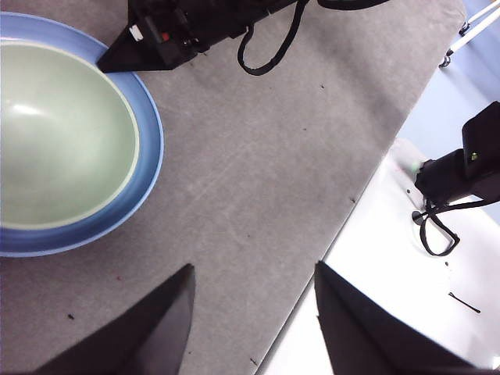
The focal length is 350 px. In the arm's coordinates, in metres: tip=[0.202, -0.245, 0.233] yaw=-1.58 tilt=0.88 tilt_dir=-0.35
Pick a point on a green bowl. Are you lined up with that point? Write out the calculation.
Green bowl: at (62, 133)
Spot straight below the gripper: (163, 324)
Offset right in the picture ≈ -0.105 m
Offset up in the picture ≈ 0.148 m
Picture right, in the arm's axes = (cos(yaw), sin(yaw)) = (cos(-1.58), sin(-1.58)) = (-0.009, -1.000)
Picture up, in the arm's axes = (-sin(yaw), cos(yaw)) = (1.000, -0.009)
Move = offset right * picture right + offset up * picture up = -0.105 * (-0.009, -1.000) + 0.148 * (1.000, -0.009) = (0.149, 0.104) m
Goal = tip + move = (0.202, -0.245) + (0.149, 0.104) = (0.351, -0.141) m
Length of the move = sqrt(0.149^2 + 0.104^2) = 0.182 m
Lined up (within 0.02 m)? 0.182 >= 0.02, so no
